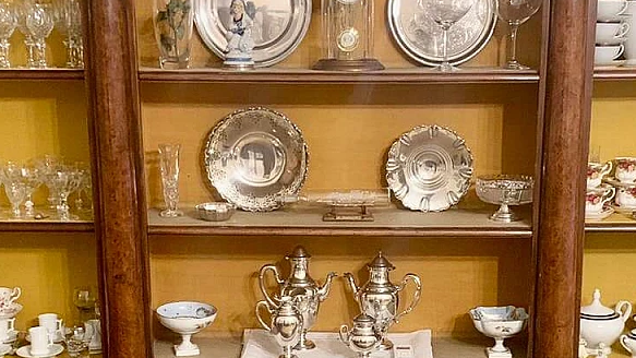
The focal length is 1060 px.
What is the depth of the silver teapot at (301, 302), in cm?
319.5
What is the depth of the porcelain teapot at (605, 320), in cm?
312.7
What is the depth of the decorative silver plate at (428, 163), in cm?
318.8
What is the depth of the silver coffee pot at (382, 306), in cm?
314.3
